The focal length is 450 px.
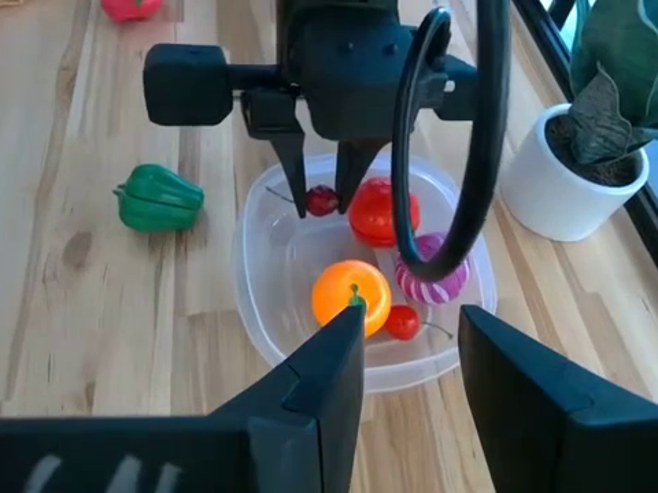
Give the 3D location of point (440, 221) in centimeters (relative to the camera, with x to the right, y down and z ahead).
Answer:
(8.9, -2.0, 34.6)

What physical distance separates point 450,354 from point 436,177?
0.140 m

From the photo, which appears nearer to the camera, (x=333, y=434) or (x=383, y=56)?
(x=333, y=434)

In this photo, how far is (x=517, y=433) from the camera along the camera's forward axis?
0.070 m

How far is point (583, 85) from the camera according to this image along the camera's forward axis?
0.921 feet

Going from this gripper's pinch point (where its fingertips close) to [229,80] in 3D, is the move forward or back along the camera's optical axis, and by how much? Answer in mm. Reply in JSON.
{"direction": "forward", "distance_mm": 118}

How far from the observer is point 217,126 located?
15.92 inches

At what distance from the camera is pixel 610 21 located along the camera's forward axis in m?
0.234

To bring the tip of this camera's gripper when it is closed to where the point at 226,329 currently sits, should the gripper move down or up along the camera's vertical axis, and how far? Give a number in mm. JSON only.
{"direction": "down", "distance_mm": 38}

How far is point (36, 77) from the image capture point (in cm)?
41.2

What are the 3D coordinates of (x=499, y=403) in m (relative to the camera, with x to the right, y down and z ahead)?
(0.031, 0.028, 0.077)

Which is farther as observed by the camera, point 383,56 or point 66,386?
point 66,386

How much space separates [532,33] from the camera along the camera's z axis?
1.758 ft

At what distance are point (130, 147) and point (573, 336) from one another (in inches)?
15.40

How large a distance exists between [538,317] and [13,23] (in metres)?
0.538

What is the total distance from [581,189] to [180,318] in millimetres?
310

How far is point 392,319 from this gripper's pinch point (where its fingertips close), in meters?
0.203

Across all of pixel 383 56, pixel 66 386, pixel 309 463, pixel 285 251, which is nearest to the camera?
pixel 309 463

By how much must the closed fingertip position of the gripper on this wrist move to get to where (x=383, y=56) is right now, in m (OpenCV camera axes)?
(0.001, -0.099, 0.078)

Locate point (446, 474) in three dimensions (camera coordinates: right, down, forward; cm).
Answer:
(7.5, 14.7, 27.8)

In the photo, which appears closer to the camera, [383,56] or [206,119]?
[383,56]

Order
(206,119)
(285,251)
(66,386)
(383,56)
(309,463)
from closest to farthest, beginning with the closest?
(309,463)
(383,56)
(206,119)
(66,386)
(285,251)

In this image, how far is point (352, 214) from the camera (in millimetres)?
331

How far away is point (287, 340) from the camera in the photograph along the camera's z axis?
1.040 ft

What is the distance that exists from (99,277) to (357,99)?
0.239 meters

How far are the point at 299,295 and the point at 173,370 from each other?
0.098 m

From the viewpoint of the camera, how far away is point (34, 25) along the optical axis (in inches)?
17.55
